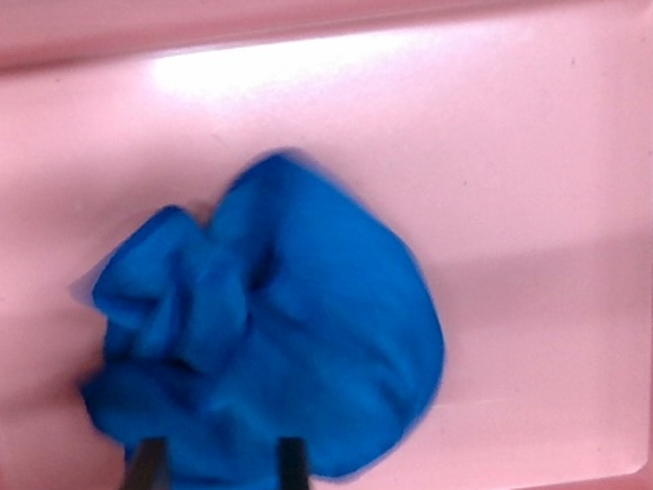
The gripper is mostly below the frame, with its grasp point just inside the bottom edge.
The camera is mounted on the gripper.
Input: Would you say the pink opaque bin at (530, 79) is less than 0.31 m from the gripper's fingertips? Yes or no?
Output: yes
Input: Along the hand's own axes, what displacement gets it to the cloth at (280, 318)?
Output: 0.019 m to the right, then 0.024 m up, then 0.077 m forward
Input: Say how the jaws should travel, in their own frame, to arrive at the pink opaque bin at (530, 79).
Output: 0.119 m to the right, then 0.117 m up, then 0.091 m forward
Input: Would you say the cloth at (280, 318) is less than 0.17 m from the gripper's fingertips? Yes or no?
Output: yes
